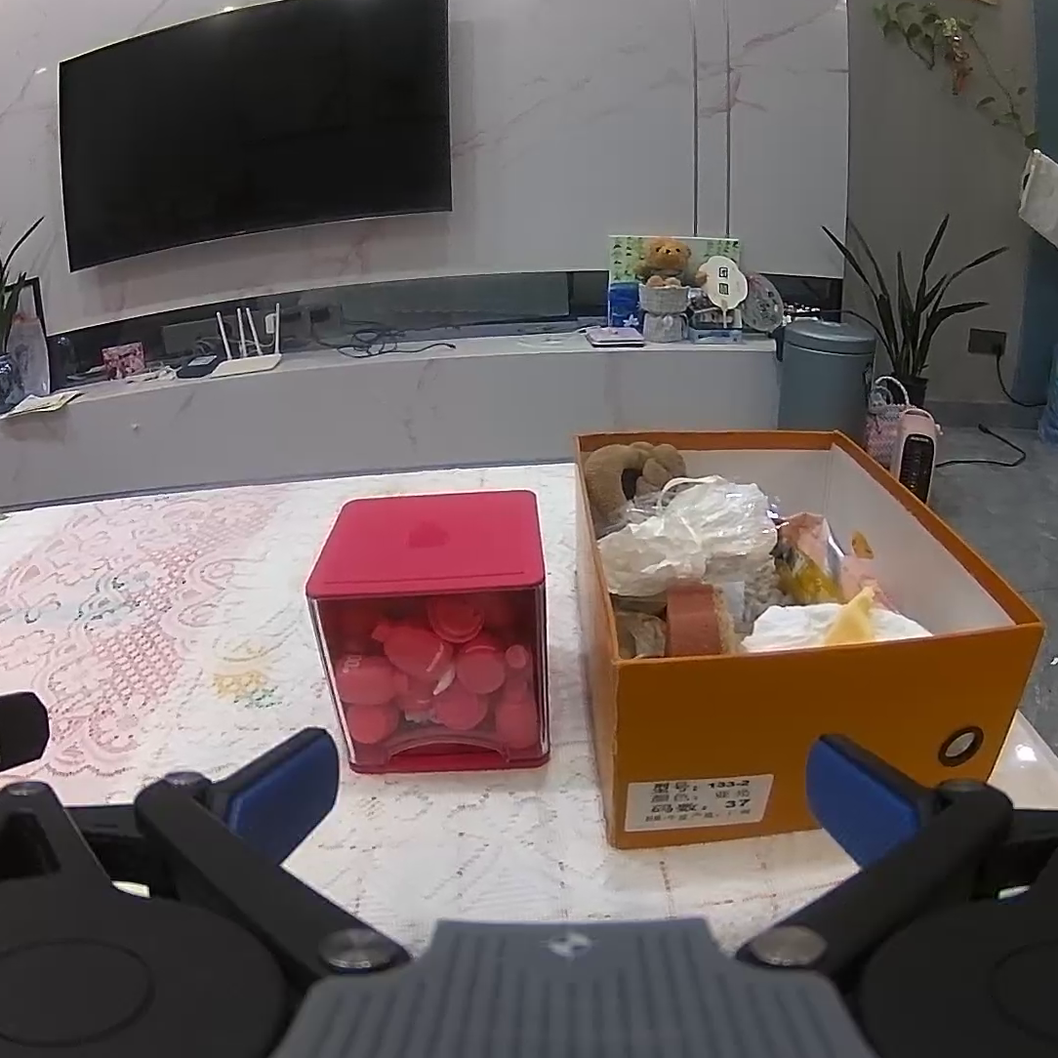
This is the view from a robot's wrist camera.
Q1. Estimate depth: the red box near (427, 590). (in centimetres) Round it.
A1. It's 33 centimetres away.

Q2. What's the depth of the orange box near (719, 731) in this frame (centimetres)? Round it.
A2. Around 29 centimetres.

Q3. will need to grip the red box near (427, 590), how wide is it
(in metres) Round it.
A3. Just about 0.11 metres.

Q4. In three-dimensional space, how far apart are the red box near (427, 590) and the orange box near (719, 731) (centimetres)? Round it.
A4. Best guess: 14 centimetres.

